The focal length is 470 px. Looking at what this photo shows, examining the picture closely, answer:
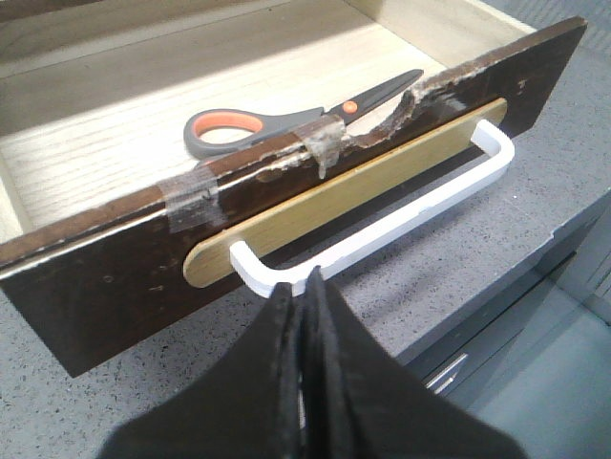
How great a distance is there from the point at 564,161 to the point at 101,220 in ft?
1.439

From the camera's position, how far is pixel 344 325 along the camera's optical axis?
88 millimetres

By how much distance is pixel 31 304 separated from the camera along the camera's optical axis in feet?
0.502

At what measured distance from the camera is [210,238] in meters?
0.186

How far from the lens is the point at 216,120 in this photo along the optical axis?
29.5 centimetres

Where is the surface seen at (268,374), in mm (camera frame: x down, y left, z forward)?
(25, 6, 71)

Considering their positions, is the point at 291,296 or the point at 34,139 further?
the point at 34,139

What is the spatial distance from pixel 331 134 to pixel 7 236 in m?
0.129

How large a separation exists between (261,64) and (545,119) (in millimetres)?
321

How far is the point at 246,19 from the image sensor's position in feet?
1.305

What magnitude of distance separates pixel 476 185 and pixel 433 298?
0.145 meters

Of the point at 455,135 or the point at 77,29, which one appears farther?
the point at 77,29

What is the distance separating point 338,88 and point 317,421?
28.5cm

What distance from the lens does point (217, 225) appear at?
18.3cm

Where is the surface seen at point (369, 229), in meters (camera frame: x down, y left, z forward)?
(0.009, -0.028, 0.205)

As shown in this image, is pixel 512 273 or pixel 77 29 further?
pixel 512 273

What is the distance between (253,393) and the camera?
6.5 cm

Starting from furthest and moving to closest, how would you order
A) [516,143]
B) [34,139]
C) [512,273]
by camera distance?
[516,143]
[512,273]
[34,139]

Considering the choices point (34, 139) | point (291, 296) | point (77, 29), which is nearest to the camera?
point (291, 296)

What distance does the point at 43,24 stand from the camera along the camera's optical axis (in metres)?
0.330

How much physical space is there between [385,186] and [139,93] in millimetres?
192

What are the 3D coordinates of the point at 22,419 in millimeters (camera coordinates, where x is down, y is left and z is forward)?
(128, 173, 287)

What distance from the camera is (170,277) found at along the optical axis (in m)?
0.188
